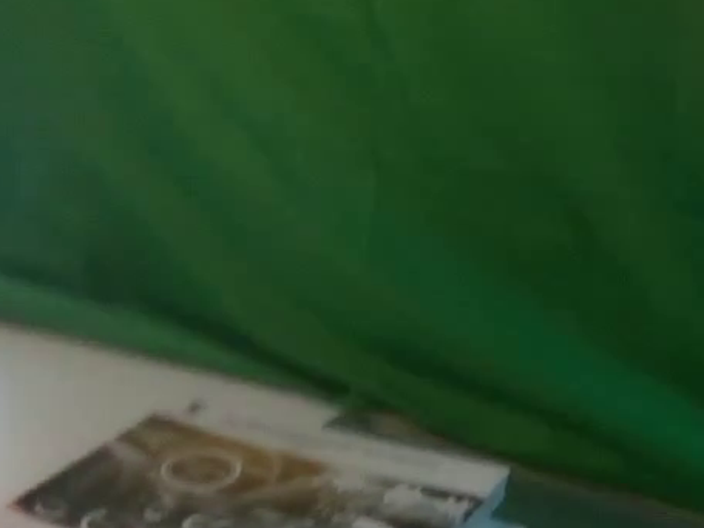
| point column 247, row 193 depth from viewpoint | 754 millimeters |
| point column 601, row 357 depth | 685 millimeters |
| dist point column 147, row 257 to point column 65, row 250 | 60 millimeters |
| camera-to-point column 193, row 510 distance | 504 millimeters |
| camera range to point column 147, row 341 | 793 millimeters |
